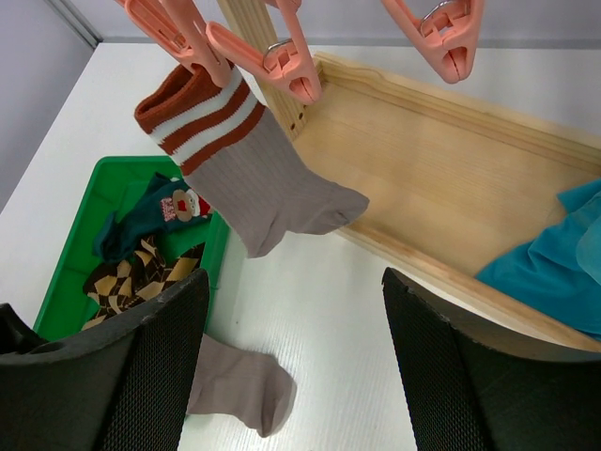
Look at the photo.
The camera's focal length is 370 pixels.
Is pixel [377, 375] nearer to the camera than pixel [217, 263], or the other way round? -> Pixel [377, 375].
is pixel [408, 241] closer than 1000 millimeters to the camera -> Yes.
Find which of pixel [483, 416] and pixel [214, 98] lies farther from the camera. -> Pixel [214, 98].
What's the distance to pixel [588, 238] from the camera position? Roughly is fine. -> 235 millimeters.
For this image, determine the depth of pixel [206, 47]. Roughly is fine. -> 182 millimeters.
